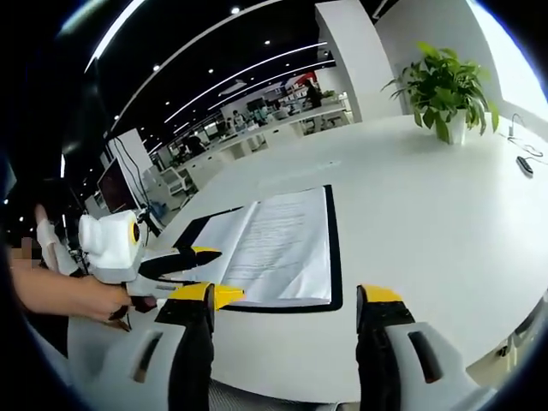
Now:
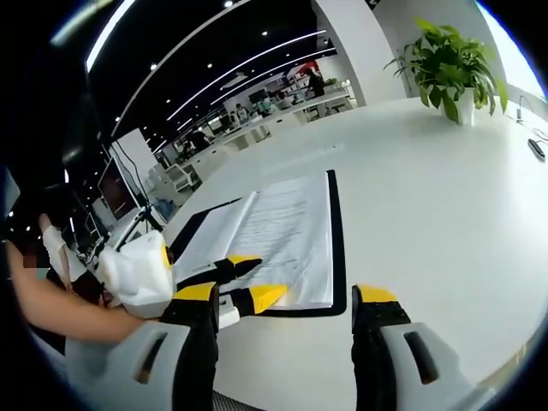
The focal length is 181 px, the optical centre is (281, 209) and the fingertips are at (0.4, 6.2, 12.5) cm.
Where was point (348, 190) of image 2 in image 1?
[344, 204]
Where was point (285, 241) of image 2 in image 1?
[286, 247]
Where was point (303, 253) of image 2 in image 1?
[303, 257]
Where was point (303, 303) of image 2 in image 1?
[303, 300]
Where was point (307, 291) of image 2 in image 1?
[306, 290]
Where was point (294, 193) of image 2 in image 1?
[293, 206]
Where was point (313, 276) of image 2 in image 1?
[312, 277]
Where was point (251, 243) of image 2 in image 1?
[254, 248]
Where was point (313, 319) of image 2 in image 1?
[313, 314]
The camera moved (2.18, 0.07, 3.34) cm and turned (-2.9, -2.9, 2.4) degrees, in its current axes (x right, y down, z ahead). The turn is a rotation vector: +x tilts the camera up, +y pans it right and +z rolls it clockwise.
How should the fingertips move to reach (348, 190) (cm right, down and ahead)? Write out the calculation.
Match in image 1: (344, 204)
Lens distortion: small
With the camera's turn undone = (344, 204) rotated by (2.9, 2.9, -2.4) degrees = (354, 192)
Disparity in x = 354 - 348 = 6 px, too small to triangulate
Depth ≈ 31.6 cm
Right of the camera ≈ 12.3 cm
Down from the camera ≈ -3.5 cm
From the fingertips = (right, down, depth) - fingertips = (12.3, -3.5, 31.6) - (0.4, 6.2, 12.5) = (11.9, -9.7, 19.1) cm
Between the fingers? no
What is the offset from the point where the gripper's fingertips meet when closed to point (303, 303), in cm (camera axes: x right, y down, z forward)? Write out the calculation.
Match in image 1: (303, 300)
Lens distortion: small
With the camera's turn undone = (303, 300) rotated by (2.9, 2.9, -2.4) degrees = (315, 288)
Disparity in y = 288 - 303 = -15 px
Pixels from centre = 288 - 209 = 79 px
Depth = (focal length * move down - pixels from centre * move ahead) / disparity = (181 * 0.07 - 79 * 3.34) / (-15) = (12.67 - 263.86) / (-15) = -251.19 / (-15) = 16.7 cm
Right of the camera ≈ 2.3 cm
Down from the camera ≈ 9.7 cm
From the fingertips = (right, down, depth) - fingertips = (2.3, 9.7, 16.7) - (0.4, 6.2, 12.5) = (1.9, 3.5, 4.2) cm
Between the fingers? no
